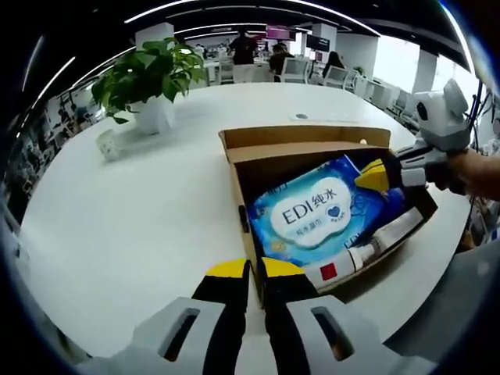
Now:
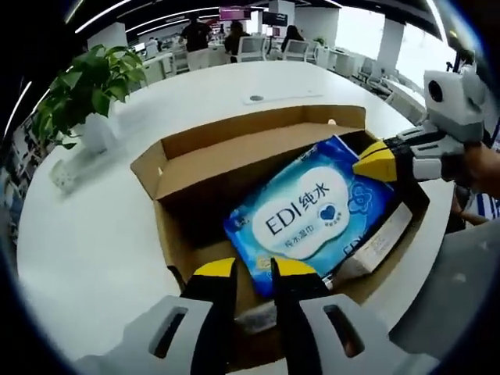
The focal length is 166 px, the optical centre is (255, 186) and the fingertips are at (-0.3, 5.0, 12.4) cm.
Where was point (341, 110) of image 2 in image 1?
[372, 132]
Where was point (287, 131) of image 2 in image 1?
[322, 143]
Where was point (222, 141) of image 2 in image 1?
[268, 144]
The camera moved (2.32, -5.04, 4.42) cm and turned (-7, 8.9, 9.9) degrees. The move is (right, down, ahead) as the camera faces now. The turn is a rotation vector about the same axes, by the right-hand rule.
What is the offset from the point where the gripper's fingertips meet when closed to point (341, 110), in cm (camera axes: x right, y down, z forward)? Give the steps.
Match in image 1: (372, 132)
Lens distortion: too large to triangulate
Depth ≈ 24.0 cm
Right of the camera ≈ 15.2 cm
Down from the camera ≈ -13.3 cm
Offset = (right, down, depth) − fingertips = (15.2, -13.3, 24.0) − (-0.3, 5.0, 12.4) = (15.5, -18.3, 11.6) cm
Would the fingertips close on that exact spot? no
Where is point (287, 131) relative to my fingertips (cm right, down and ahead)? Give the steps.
Match in image 1: (322, 143)
Lens distortion: too large to triangulate
Depth ≈ 26.3 cm
Right of the camera ≈ 5.4 cm
Down from the camera ≈ -9.1 cm
Offset = (right, down, depth) − fingertips = (5.4, -9.1, 26.3) − (-0.3, 5.0, 12.4) = (5.7, -14.1, 13.9) cm
Would the fingertips close on that exact spot? no
